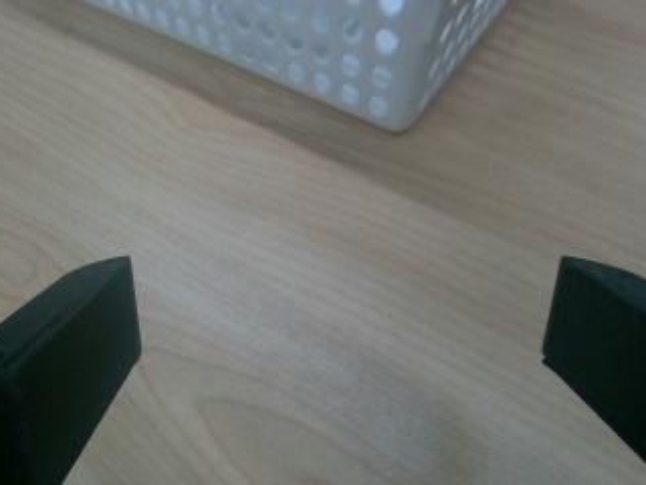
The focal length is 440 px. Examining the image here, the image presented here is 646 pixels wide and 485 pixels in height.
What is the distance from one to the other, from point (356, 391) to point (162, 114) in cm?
15.5

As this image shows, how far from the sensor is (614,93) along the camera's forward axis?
21.5 centimetres

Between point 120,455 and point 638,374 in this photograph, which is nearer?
point 638,374

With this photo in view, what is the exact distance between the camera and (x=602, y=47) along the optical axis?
233 mm

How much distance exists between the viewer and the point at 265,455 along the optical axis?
0.129 meters

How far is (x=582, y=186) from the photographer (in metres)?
0.184

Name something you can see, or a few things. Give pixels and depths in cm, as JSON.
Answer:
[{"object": "basket", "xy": [350, 61], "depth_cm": 17.5}]

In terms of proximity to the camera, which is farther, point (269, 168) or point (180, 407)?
point (269, 168)

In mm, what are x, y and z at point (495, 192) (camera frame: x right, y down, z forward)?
(70, -20, 182)

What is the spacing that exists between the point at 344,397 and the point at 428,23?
0.408 ft

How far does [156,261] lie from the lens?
0.164 m

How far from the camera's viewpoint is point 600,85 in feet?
0.713

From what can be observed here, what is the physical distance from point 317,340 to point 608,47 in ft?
0.717

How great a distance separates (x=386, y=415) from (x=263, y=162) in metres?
0.113

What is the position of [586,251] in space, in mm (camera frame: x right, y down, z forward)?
(98, 3, 168)

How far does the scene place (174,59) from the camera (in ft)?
0.750

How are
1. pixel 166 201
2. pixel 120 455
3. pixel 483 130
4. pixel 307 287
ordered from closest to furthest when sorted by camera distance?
pixel 120 455 → pixel 307 287 → pixel 166 201 → pixel 483 130

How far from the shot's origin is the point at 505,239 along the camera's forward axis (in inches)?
6.70
